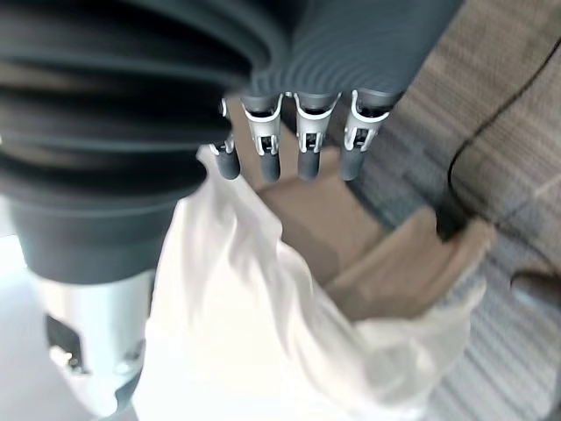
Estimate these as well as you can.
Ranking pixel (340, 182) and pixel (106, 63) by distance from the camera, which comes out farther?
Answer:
pixel (340, 182)
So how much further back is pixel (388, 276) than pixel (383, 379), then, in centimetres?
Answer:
approximately 12.7 centimetres
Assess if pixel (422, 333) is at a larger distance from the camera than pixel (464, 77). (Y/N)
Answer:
N
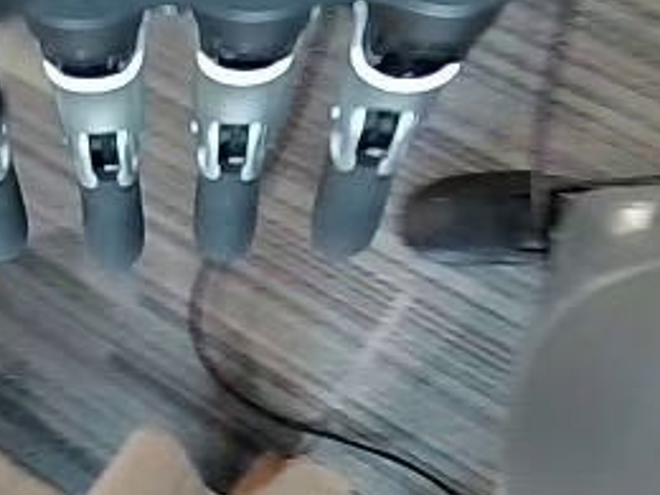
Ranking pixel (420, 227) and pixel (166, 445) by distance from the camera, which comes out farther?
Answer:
pixel (420, 227)
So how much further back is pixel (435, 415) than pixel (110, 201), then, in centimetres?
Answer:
approximately 54.7 centimetres
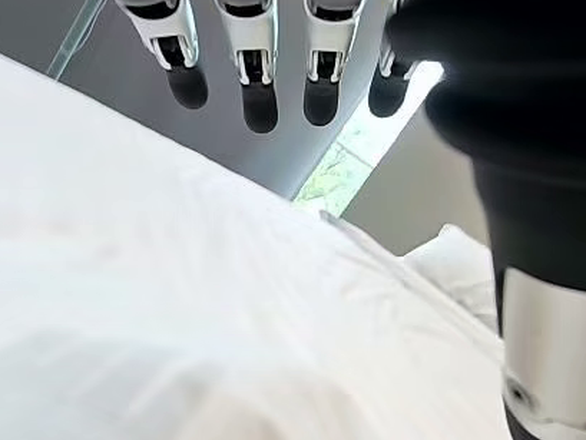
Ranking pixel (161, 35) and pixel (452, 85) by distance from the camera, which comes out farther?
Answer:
pixel (161, 35)
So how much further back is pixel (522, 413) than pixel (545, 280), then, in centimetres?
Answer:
approximately 2.8 centimetres
